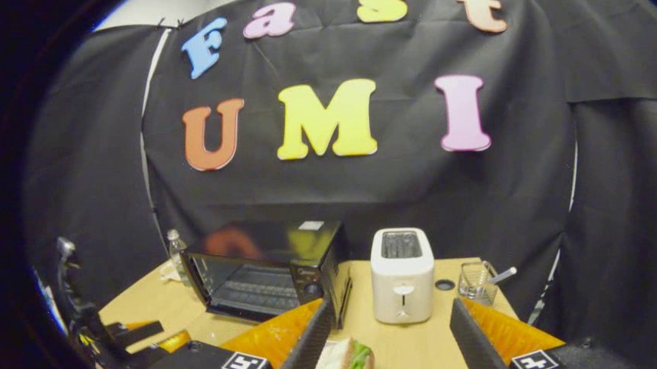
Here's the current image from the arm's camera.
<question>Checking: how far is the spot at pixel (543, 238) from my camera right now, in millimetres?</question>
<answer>Somewhere near 609 millimetres.</answer>
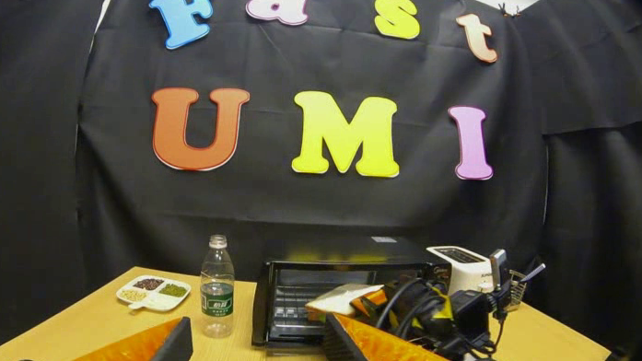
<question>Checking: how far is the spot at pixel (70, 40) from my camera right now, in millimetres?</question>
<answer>Somewhere near 557 millimetres.</answer>
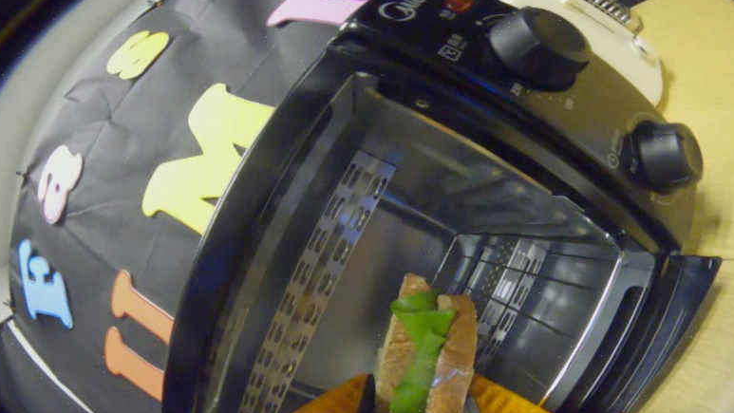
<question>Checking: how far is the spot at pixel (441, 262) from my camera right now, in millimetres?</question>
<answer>Somewhere near 304 millimetres.</answer>
